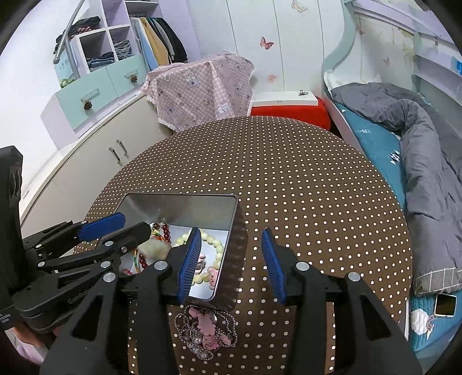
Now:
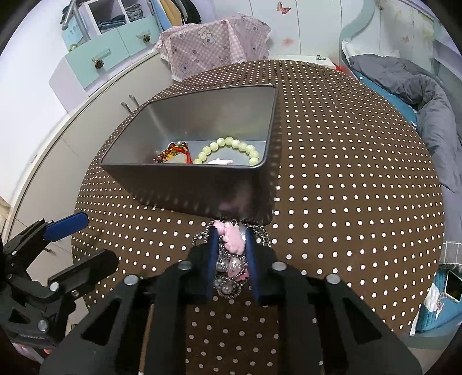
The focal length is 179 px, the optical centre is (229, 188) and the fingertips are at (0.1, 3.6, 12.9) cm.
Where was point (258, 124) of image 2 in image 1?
[223, 221]
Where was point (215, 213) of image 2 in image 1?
[190, 301]
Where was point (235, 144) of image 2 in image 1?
[204, 236]
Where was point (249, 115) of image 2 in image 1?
[214, 215]
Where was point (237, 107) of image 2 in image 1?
[204, 207]
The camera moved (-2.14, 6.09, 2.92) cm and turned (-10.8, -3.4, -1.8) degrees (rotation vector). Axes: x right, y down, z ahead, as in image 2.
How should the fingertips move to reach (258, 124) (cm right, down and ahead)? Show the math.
Match in image 1: (223, 221)
Lens distortion: small
Corrected for the turn = (223, 221) rotated by (10.8, 3.4, 1.8) degrees = (233, 187)
Shift in y = 187 - 124 = 63 px
Pixels from centre = 187 - 188 = -1 px
Depth = (focal length * move down - pixels from centre * move ahead) / shift = (179 * 6.09 - (-1) * 2.92) / 63 = (1090.11 - (-2.92)) / 63 = 1093.03 / 63 = 17.3 cm
Right of the camera: about 3.0 cm
Down from the camera: about -6.5 cm
From the fingertips = (right, down, depth) - fingertips = (3.0, -6.5, 17.3) - (0.1, 3.6, 12.9) = (2.9, -10.1, 4.4) cm
Between the fingers? no
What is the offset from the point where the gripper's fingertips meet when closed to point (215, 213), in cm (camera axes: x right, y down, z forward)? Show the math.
Match in image 1: (190, 301)
Lens distortion: too large to triangulate
Depth: about 13.5 cm
Right of the camera = (x - centre x) * depth / focal length = (215 - 229) * 13.5 / 179 = -1.1 cm
Down from the camera = (y - centre y) * depth / focal length = (213 - 188) * 13.5 / 179 = 1.9 cm
From the fingertips = (right, down, depth) - fingertips = (-1.1, 1.9, 13.5) - (0.1, 3.6, 12.9) = (-1.2, -1.7, 0.6) cm
Between the fingers? maybe
